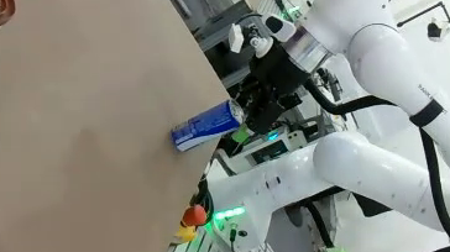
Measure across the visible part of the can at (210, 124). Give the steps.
Real span: about 13.3 cm
Opposite edges: (175, 142), (241, 109)
Span in the image = sqrt((241 - 175)^2 + (142 - 109)^2) = 74 px
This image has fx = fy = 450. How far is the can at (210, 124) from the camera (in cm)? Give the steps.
Distance = focal length * real span / span in the image = 450 * 13.3 / 74 = 80.9 cm
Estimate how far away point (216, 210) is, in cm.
103.1
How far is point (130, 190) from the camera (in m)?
0.648
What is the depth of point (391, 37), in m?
0.571
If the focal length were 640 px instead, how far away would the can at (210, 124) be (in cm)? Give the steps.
Distance = focal length * real span / span in the image = 640 * 13.3 / 74 = 115.0 cm
